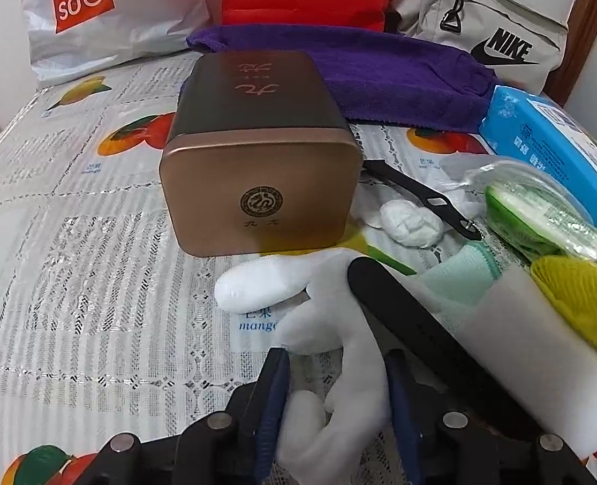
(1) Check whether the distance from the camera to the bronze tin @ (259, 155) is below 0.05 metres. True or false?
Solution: false
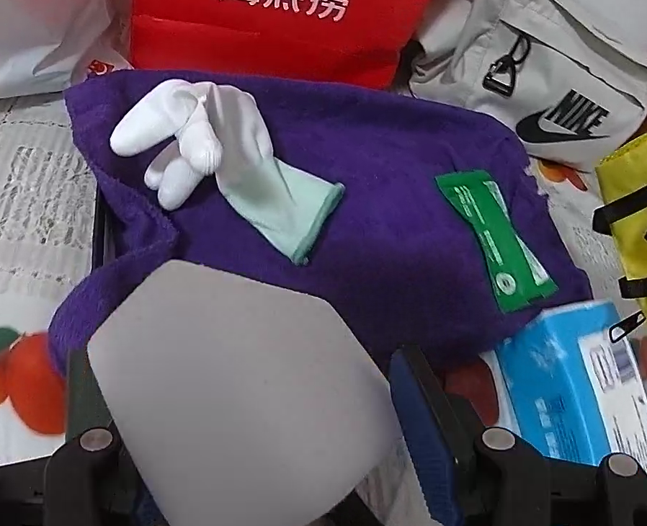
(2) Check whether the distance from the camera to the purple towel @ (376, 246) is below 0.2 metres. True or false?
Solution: false
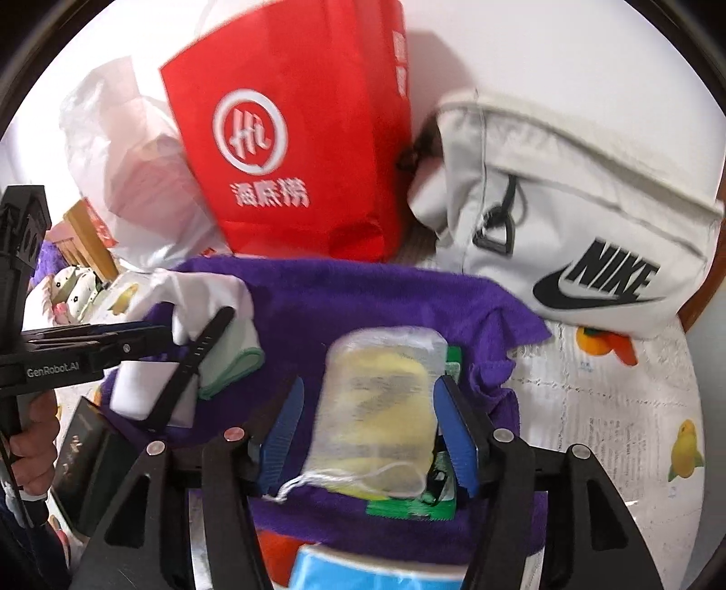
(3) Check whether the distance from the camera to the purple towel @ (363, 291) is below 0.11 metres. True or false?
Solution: false
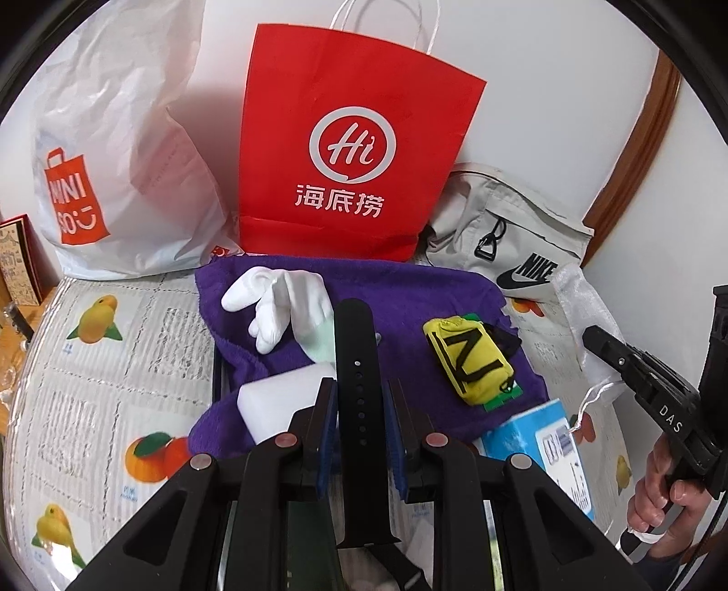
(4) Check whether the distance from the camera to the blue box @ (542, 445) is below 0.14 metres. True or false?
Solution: false
